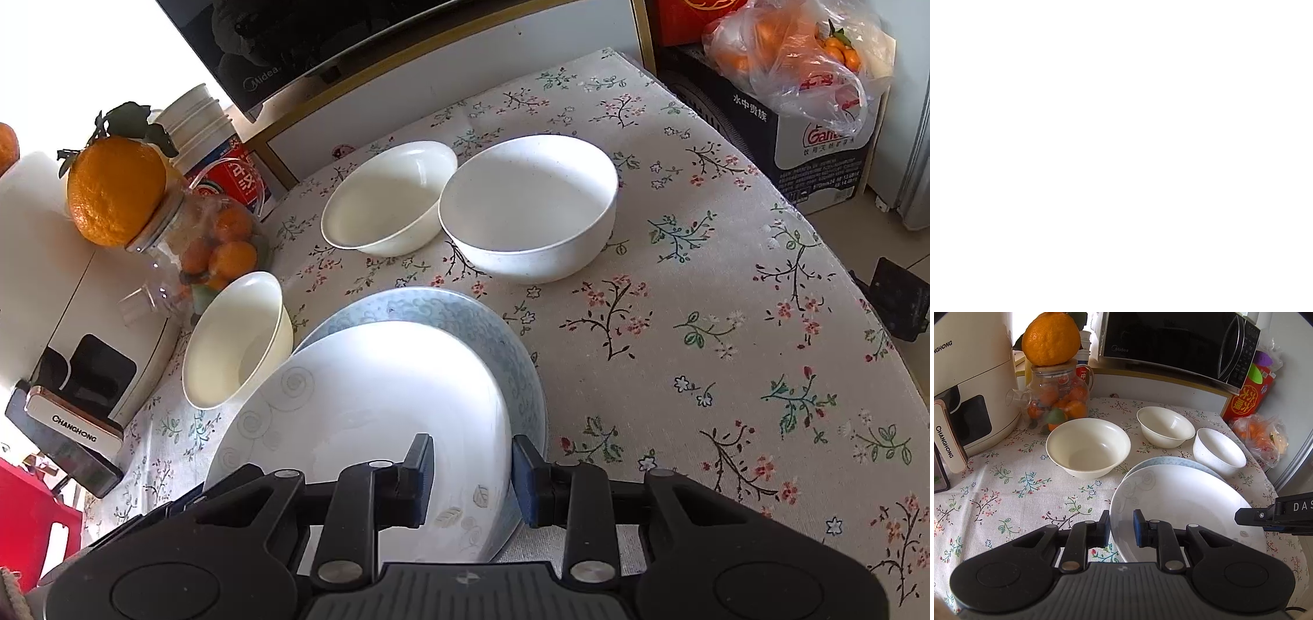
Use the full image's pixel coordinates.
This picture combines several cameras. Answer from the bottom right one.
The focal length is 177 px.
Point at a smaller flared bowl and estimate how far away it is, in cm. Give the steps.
Location: (1165, 427)
Edges: (1136, 414), (1187, 440)
Size in the image = sqrt((1187 - 1136)**2 + (440 - 414)**2) = 57 px
Actual size ~ 10.8 cm
Depth = focal length * actual size / size in the image = 177 * 10.8 / 57 = 33.5 cm
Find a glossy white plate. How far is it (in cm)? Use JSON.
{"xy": [1183, 502], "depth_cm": 20.2}
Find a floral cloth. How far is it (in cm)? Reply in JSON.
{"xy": [1005, 483], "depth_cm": 21.6}
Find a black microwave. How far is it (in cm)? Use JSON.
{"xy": [1171, 340], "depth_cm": 32.8}
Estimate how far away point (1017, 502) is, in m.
0.198
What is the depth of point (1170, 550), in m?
0.070
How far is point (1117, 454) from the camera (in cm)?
25.8
